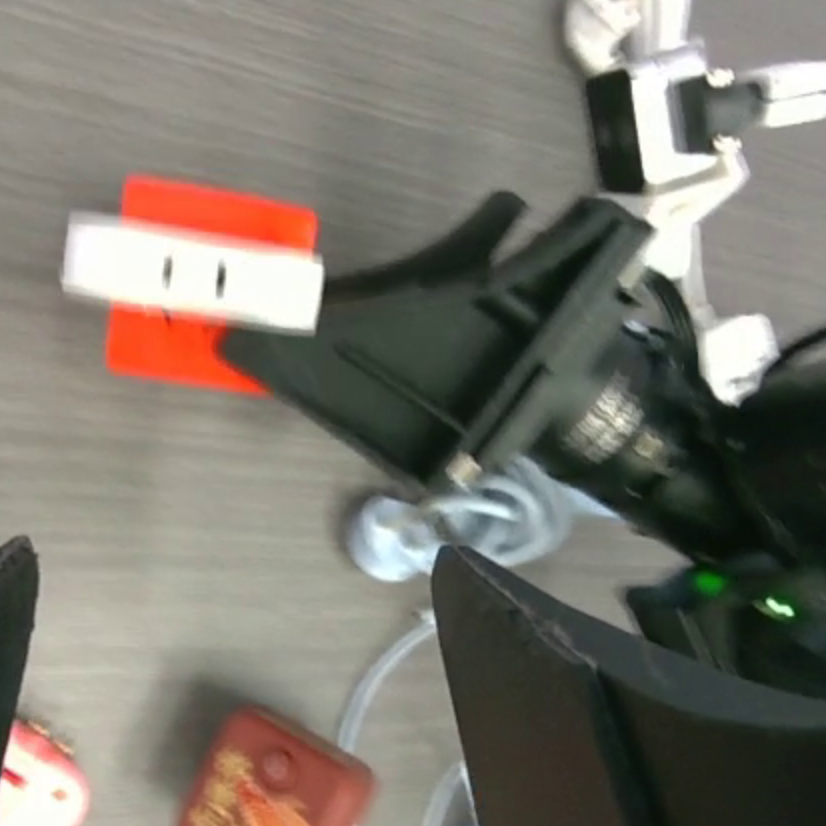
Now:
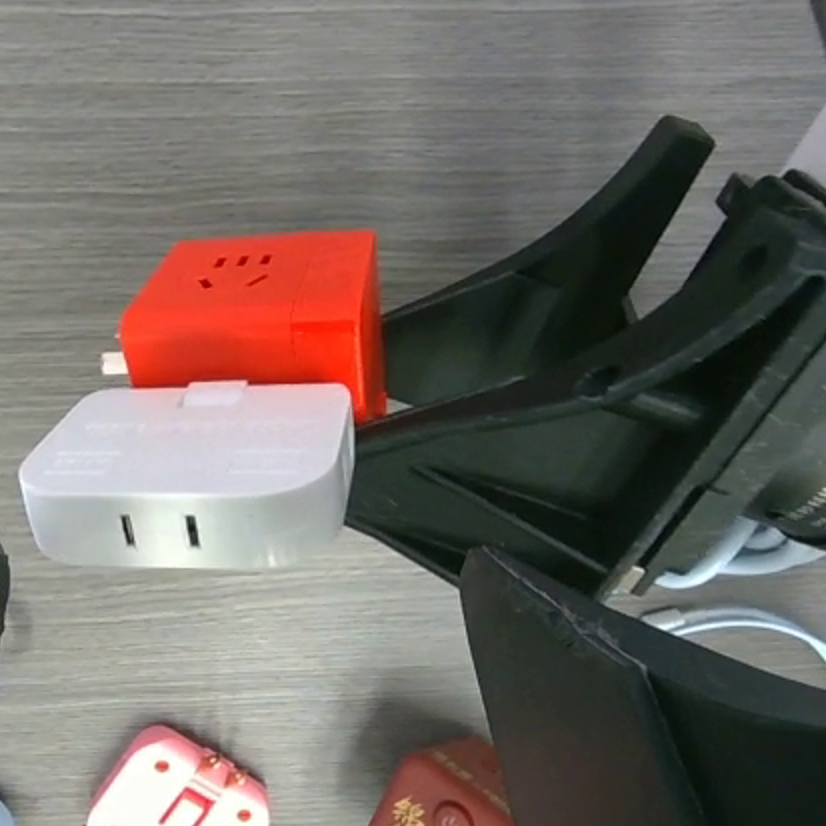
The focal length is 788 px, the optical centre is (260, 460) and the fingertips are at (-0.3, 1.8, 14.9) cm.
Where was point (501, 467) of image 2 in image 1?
[394, 353]
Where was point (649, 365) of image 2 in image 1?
[515, 269]
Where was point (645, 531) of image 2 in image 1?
[476, 420]
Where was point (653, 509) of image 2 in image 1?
[484, 399]
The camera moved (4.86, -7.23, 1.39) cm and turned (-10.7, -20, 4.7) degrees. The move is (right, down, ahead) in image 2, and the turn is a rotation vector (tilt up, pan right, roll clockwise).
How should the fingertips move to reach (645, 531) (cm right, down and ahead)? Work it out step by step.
Match in image 1: (476, 420)
Lens distortion: small
Without the rotation = (476, 420) rotated by (10.7, 20, -4.7) degrees = (821, 211)
Shift in y = 211 - 531 = -320 px
Pixels from centre = 211 - 460 = -249 px
Depth = (focal length · move down - pixels from centre · move ahead) / shift = (788 · (-7.23) - (-249) · 1.39) / (-320) = (-5697.24 - (-346.11)) / (-320) = -5351.13 / (-320) = 16.7 cm
Right of the camera = (x - centre x) · depth / focal length = (645 - 260) · 16.7 / 788 = 8.2 cm
Down from the camera = (y - centre y) · depth / focal length = (531 - 460) · 16.7 / 788 = 1.5 cm
Offset = (right, down, depth) - fingertips = (8.2, 1.5, 16.7) - (-0.3, 1.8, 14.9) = (8.5, -0.3, 1.8) cm
Between the fingers? no
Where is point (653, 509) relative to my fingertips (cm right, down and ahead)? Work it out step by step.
Match in image 1: (484, 399)
Lens distortion: small
Without the rotation = (484, 399) rotated by (10.7, 20, -4.7) degrees = (833, 183)
Shift in y = 183 - 509 = -326 px
Pixels from centre = 183 - 460 = -277 px
Depth = (focal length · move down - pixels from centre · move ahead) / shift = (788 · (-7.23) - (-277) · 1.39) / (-326) = (-5697.24 - (-385.03)) / (-326) = -5312.21 / (-326) = 16.3 cm
Right of the camera = (x - centre x) · depth / focal length = (653 - 260) · 16.3 / 788 = 8.1 cm
Down from the camera = (y - centre y) · depth / focal length = (509 - 460) · 16.3 / 788 = 1.0 cm
Offset = (right, down, depth) - fingertips = (8.1, 1.0, 16.3) - (-0.3, 1.8, 14.9) = (8.4, -0.8, 1.4) cm
Between the fingers? no
